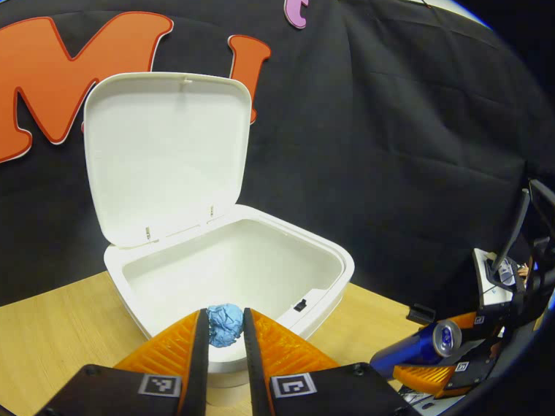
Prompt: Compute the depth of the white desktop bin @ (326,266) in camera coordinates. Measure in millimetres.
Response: The depth is 268 mm.

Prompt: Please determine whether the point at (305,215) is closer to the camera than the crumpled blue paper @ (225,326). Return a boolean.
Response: false

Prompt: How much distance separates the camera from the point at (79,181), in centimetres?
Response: About 34.6 cm.

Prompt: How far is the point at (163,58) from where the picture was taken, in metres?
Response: Estimated at 0.352 m.

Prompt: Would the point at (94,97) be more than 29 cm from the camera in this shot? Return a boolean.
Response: false

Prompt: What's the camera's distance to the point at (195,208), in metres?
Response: I'd estimate 0.284 m.

